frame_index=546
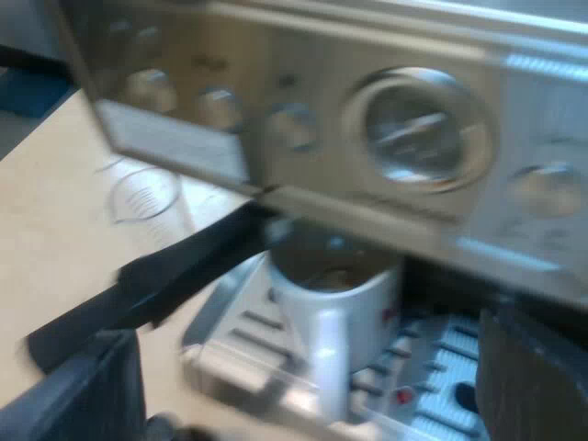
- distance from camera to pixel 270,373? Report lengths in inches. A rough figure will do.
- The camera is 15 inches from pixel 270,373.
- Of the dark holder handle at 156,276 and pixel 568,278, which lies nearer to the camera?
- Looks like pixel 568,278.
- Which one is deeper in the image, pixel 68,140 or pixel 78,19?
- Pixel 68,140 is the more distant one.
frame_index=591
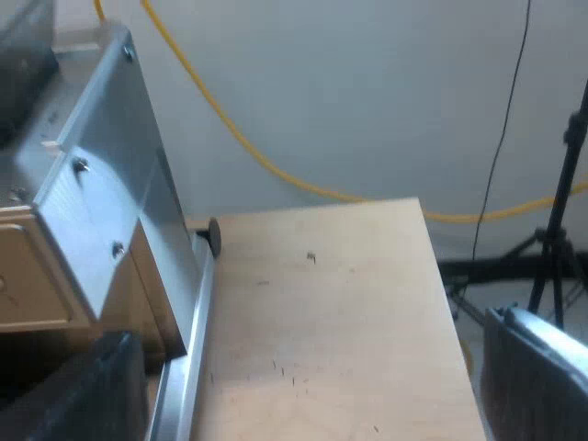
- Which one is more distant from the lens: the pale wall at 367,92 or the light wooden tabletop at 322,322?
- The pale wall, I'd say.
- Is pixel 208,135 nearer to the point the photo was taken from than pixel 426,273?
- nope
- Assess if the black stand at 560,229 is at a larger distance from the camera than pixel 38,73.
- yep
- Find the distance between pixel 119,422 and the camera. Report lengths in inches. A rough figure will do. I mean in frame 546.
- Looks like 4 inches.
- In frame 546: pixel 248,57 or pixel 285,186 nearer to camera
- Closer: pixel 248,57
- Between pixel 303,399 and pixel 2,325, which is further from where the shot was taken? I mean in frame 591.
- Pixel 303,399 is more distant.
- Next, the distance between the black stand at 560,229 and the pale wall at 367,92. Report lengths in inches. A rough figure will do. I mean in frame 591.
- Close to 19 inches.
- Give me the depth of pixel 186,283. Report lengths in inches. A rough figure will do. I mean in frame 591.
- Maybe 24 inches.
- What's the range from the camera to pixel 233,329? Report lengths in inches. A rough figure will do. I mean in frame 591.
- 26 inches, roughly.
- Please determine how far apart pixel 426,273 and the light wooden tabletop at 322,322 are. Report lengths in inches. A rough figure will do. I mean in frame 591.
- Somewhere around 6 inches.
